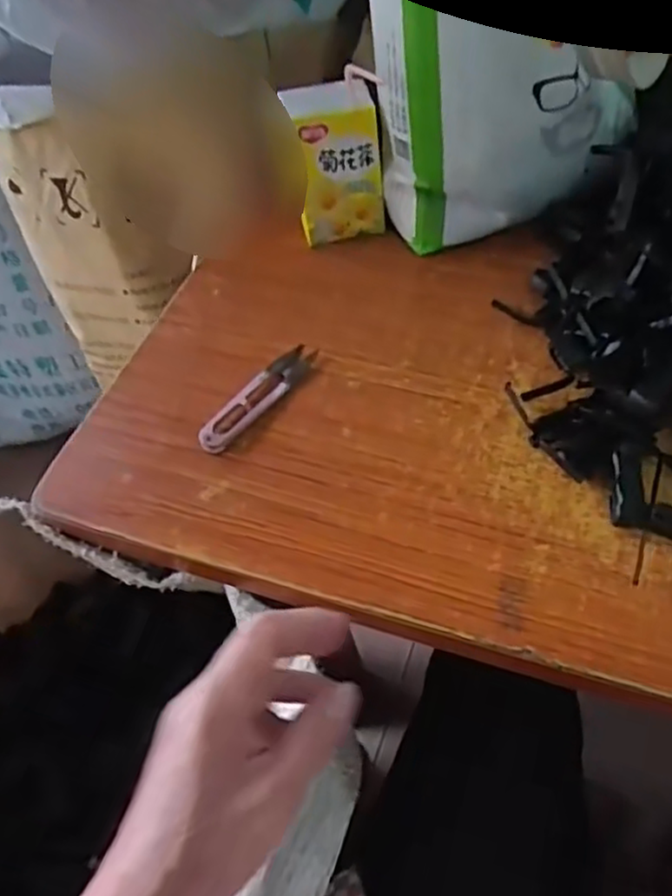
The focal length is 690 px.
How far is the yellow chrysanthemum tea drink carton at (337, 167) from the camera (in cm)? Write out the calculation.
Edges: (350, 65), (382, 233)
Physical span ≈ 13.1 cm
Span in the image = √((382 − 350)² + (233 − 65)²) = 171 px
Distance = focal length × physical span / span in the image = 690 × 13.1 / 171 = 52.9 cm
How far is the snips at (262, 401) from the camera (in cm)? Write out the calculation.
Edges: (203, 449), (314, 350)
Physical span ≈ 10.2 cm
Span in the image = √((314 − 203)² + (449 − 350)²) = 149 px
Distance = focal length × physical span / span in the image = 690 × 10.2 / 149 = 47.2 cm
